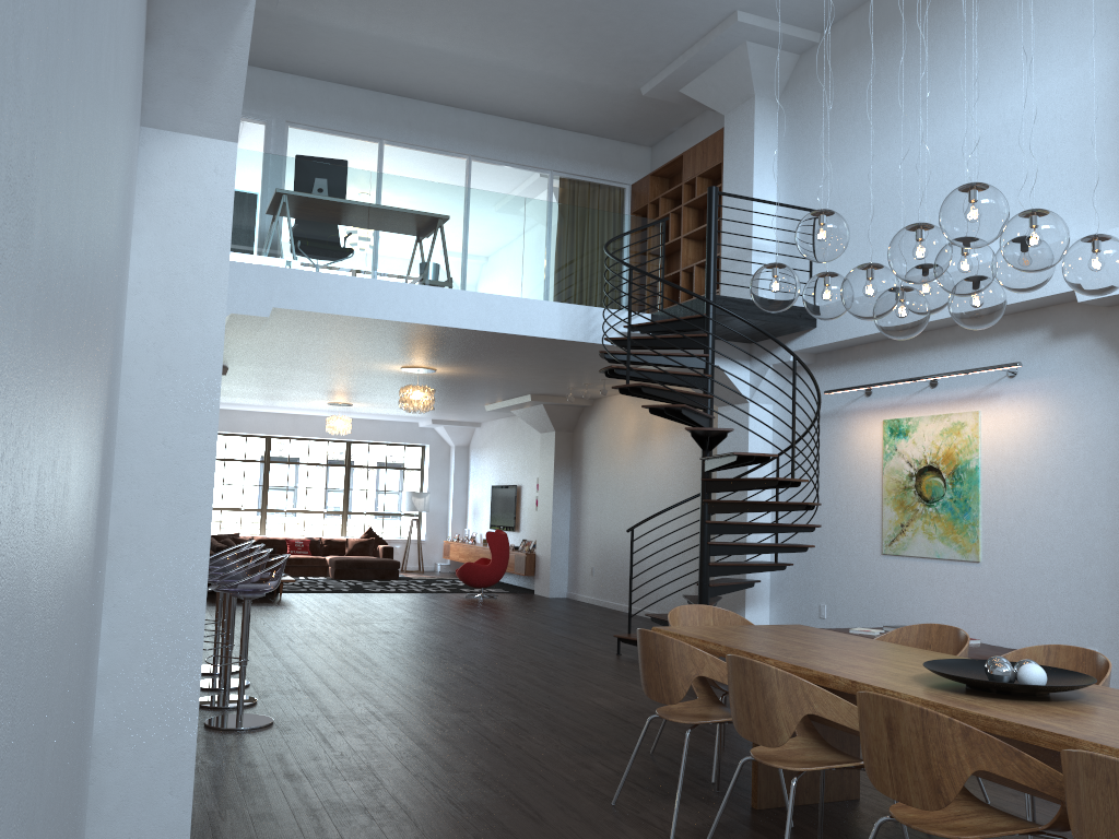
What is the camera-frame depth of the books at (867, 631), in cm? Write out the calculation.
Edge pixels: (848, 630), (885, 631)
True span across the view ≈ 30.1 cm
Span in pixels = √((885 - 848)² + (631 - 630)²) = 37 px
Focal length ≈ 970 px
Depth = focal length × true span / span in pixels = 970 × 30.1 / 37 = 789.1 cm
